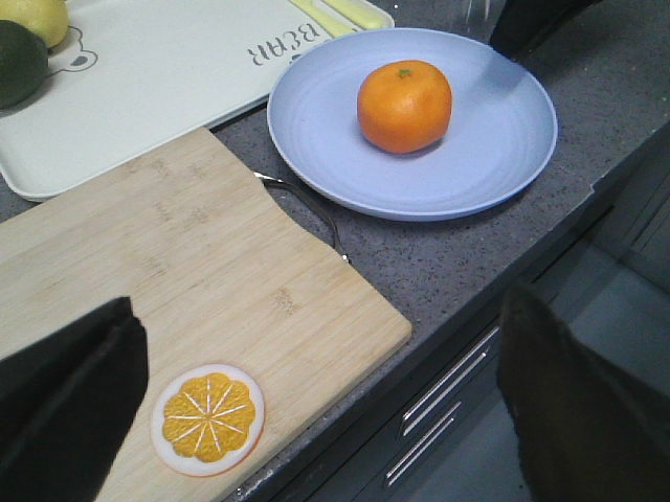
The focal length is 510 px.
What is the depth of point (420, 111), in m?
0.368
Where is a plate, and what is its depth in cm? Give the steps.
Location: (492, 136)
Edges: (267, 124), (557, 124)
Span in the image = 557 − 267 = 290 px
True span ≈ 21.8 cm
Distance = focal length × true span ÷ span in the image = 510 × 21.8 ÷ 290 = 38.3 cm
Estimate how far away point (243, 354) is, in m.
0.292
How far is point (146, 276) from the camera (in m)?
0.326
